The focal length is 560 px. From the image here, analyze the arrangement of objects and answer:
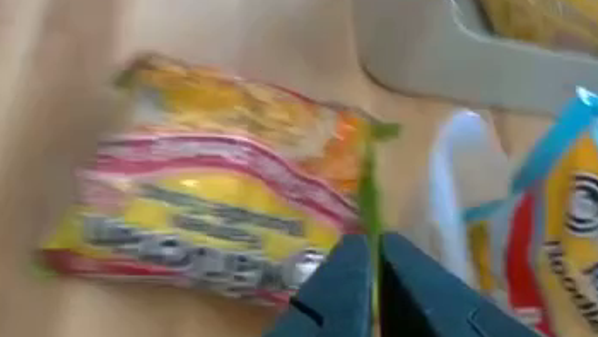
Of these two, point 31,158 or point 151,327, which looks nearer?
point 151,327

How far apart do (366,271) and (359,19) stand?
287 mm

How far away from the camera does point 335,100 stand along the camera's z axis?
1.051ft

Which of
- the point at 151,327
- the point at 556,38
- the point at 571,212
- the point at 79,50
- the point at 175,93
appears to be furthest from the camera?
the point at 556,38

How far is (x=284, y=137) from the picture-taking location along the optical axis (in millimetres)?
251

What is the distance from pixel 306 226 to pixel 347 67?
0.141 m

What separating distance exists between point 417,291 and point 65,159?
21.8 centimetres

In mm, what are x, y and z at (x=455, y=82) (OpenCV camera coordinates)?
(94, -51, 326)

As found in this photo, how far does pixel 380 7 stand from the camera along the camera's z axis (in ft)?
1.010

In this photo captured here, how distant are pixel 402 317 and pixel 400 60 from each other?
0.812 ft

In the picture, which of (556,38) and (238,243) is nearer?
(238,243)

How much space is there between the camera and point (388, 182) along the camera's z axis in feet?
0.972

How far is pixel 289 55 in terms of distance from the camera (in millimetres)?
331

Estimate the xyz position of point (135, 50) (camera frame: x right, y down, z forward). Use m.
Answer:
(-0.088, -0.064, 0.303)

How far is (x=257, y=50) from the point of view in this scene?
0.326 metres

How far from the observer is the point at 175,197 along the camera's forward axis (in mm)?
225

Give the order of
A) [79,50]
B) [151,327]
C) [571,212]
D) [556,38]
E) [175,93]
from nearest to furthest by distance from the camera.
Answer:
[571,212] → [151,327] → [175,93] → [79,50] → [556,38]

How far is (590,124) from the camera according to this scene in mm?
194

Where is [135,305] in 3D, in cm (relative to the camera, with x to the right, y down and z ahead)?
(-6.6, 5.5, 22.9)

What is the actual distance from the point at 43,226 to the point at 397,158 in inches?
7.04

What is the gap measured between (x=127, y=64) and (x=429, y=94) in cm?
17.6

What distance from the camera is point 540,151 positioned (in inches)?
8.83
